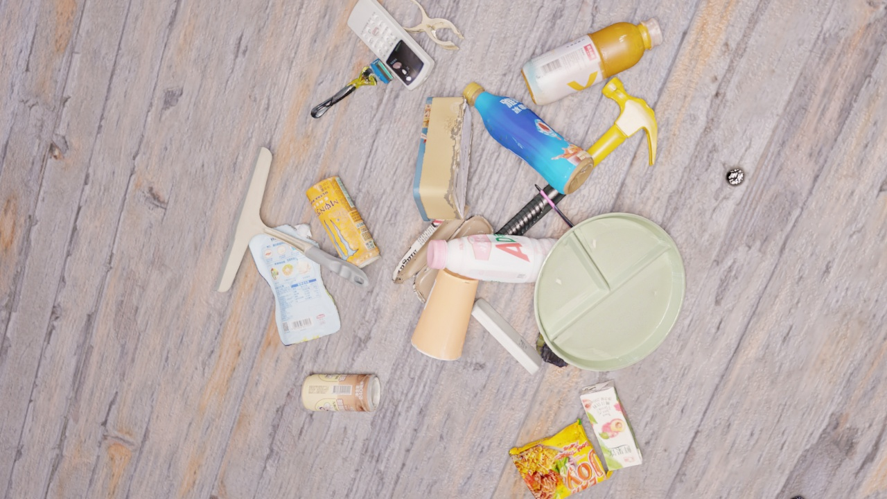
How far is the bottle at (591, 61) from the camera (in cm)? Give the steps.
Opposite edges: (527, 87), (660, 28)
Real size across the line of sight ≈ 20.2 cm
Size in the image = √((660 - 527)² + (87 - 28)²) = 145 px
Focal length ≈ 640 px
Depth = focal length × real size / size in the image = 640 × 20.2 / 145 = 89.2 cm
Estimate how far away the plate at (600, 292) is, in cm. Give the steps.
Opposite edges: (610, 212), (610, 371)
Real size across the line of sight ≈ 22.4 cm
Size in the image = 371 - 212 = 159 px
Depth = focal length × real size / size in the image = 640 × 22.4 / 159 = 90.2 cm
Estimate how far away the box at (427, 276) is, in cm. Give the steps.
Opposite edges: (484, 217), (413, 289)
Real size across the line of sight ≈ 15.0 cm
Size in the image = √((484 - 413)² + (289 - 217)²) = 101 px
Depth = focal length × real size / size in the image = 640 × 15.0 / 101 = 95.0 cm
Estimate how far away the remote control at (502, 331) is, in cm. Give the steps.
Opposite edges: (474, 303), (539, 369)
Real size across the line of sight ≈ 14.0 cm
Size in the image = √((539 - 474)² + (369 - 303)²) = 93 px
Depth = focal length × real size / size in the image = 640 × 14.0 / 93 = 96.3 cm
